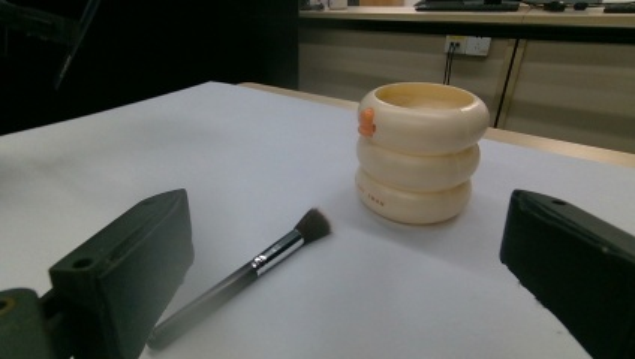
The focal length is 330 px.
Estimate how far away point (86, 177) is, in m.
0.362
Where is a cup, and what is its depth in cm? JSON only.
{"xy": [420, 154], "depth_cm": 24.1}
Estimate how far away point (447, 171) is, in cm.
24.5
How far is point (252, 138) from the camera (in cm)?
44.4
